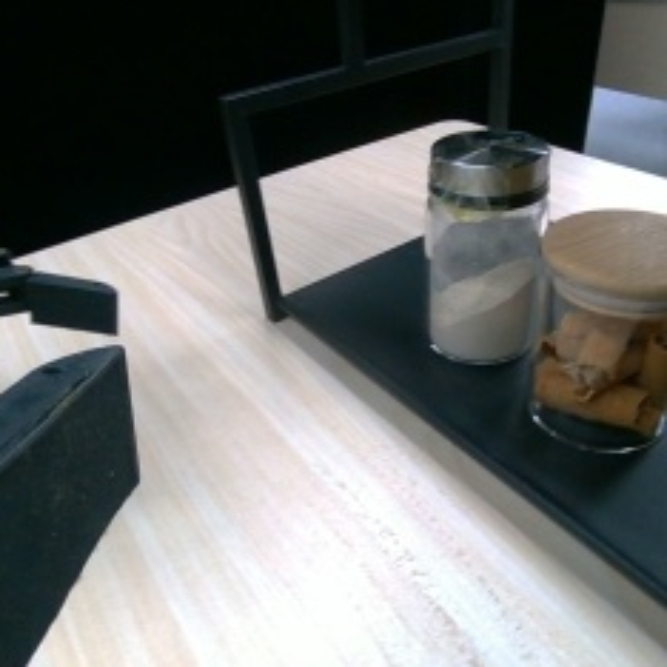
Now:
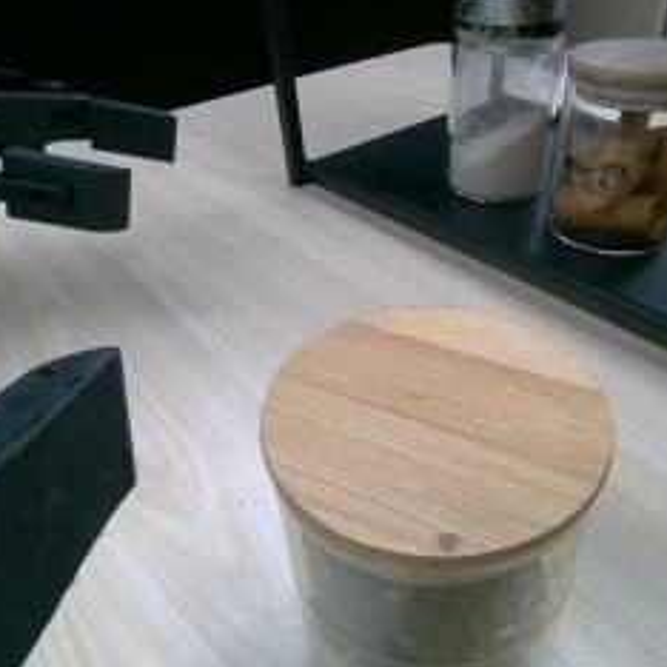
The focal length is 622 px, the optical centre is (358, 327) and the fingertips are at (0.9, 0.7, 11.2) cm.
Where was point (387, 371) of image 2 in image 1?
out of view
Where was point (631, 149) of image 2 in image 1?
[612, 347]
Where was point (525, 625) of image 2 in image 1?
out of view
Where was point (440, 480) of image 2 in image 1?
out of view
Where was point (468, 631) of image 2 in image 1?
out of view
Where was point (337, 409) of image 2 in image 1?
out of view
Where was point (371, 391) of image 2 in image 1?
out of view
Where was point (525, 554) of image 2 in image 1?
out of view
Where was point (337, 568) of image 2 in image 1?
out of view
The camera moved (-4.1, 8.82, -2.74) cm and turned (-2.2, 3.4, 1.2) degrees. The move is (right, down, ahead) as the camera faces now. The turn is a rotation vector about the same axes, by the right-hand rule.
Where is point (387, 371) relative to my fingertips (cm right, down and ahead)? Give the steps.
Same point in image 1: out of view, so can't triangulate
Depth by eye ≈ 15.1 cm
Right of the camera = (x - centre x) · depth / focal length = (387 - 358) · 15.1 / 622 = 0.7 cm
Down from the camera = (y - centre y) · depth / focal length = (371 - 327) · 15.1 / 622 = 1.1 cm
From the fingertips = (right, down, depth) - fingertips = (0.7, 1.1, 15.1) - (0.9, 0.7, 11.2) = (-0.2, 0.4, 3.9) cm
If I closed now, would that point be between the fingertips? no
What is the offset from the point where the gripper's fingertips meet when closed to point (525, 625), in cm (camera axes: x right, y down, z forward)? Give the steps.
Same point in image 1: out of view, so can't triangulate
Depth by eye ≈ 13.2 cm
Right of the camera = (x - centre x) · depth / focal length = (525 - 358) · 13.2 / 622 = 3.5 cm
Down from the camera = (y - centre y) · depth / focal length = (625 - 327) · 13.2 / 622 = 6.3 cm
From the fingertips = (right, down, depth) - fingertips = (3.5, 6.3, 13.2) - (0.9, 0.7, 11.2) = (2.6, 5.6, 2.0) cm
If I closed now, would that point be between the fingertips? no
